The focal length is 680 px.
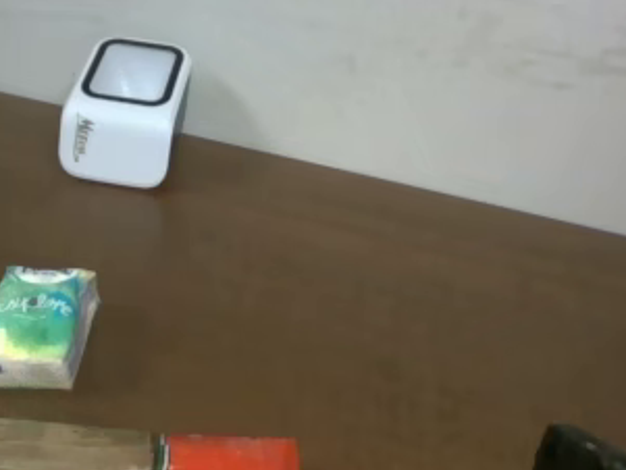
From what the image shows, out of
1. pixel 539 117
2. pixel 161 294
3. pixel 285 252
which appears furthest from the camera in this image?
pixel 539 117

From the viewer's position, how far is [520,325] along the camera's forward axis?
47.4cm

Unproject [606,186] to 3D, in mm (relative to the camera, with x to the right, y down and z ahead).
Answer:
(244, -43, 620)

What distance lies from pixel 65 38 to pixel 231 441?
0.489 m

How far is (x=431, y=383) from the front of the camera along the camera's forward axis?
402 millimetres

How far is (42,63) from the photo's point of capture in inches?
25.45

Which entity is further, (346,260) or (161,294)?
(346,260)

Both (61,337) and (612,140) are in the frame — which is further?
(612,140)

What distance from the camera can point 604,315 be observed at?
1.669ft

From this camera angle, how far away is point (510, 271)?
1.760 feet

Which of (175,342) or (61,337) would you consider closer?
(61,337)

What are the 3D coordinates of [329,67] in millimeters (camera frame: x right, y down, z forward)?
(13, -149, 607)

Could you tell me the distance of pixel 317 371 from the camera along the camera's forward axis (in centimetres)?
39.1

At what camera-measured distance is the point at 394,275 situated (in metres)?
0.497

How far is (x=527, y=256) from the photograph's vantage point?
1.844ft

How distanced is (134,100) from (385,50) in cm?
22.2

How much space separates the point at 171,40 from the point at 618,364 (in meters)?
0.443

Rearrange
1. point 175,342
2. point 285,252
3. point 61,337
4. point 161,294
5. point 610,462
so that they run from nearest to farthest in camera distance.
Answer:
point 610,462 → point 61,337 → point 175,342 → point 161,294 → point 285,252

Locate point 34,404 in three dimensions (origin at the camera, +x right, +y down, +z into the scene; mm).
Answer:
(-138, 85, 321)

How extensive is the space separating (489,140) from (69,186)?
1.185ft

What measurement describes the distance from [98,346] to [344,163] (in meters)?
0.341

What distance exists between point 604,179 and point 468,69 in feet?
0.488

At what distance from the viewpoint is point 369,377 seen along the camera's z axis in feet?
1.297
